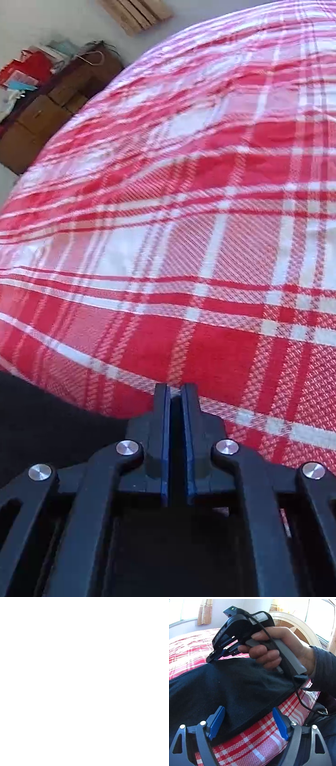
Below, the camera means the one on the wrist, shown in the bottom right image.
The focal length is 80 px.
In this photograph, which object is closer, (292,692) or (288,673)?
(288,673)

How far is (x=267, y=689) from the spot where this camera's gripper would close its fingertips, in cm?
5.1

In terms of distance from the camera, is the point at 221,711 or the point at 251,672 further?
the point at 251,672

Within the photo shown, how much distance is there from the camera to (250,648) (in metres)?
0.120

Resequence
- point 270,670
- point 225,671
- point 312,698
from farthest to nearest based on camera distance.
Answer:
point 312,698, point 225,671, point 270,670

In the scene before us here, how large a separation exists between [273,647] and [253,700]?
0.305 ft

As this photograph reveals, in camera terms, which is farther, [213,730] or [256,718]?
[256,718]

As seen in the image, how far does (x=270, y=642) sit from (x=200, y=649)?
28.6 cm

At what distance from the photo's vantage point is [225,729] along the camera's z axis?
8.7 cm

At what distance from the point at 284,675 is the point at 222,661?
0.542 ft

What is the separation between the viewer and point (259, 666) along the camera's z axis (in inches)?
7.77

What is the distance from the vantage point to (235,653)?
198mm

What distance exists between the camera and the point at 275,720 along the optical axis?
9.6cm

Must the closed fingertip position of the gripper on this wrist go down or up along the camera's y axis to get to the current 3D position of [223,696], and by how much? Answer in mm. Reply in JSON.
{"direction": "up", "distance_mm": 19}

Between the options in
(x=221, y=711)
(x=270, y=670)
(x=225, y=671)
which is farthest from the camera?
(x=225, y=671)

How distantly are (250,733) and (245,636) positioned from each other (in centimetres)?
15.3

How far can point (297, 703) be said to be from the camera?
0.538 feet

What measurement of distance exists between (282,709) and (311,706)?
0.337 ft

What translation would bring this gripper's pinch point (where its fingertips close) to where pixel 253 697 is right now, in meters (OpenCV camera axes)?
(0.008, -0.016, 0.005)

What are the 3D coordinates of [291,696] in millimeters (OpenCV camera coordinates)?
(96, 32, 175)

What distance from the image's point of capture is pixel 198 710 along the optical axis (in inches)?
3.66

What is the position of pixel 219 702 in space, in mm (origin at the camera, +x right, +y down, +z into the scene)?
(-51, 31, 112)

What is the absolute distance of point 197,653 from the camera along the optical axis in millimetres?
220

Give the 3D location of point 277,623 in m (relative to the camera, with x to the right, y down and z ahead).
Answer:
(0.471, -1.106, 1.110)

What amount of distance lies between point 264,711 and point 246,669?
100 mm

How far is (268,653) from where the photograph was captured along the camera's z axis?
4.33 inches

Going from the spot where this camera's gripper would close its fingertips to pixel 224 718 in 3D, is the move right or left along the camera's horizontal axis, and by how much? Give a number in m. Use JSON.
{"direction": "left", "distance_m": 0.033}
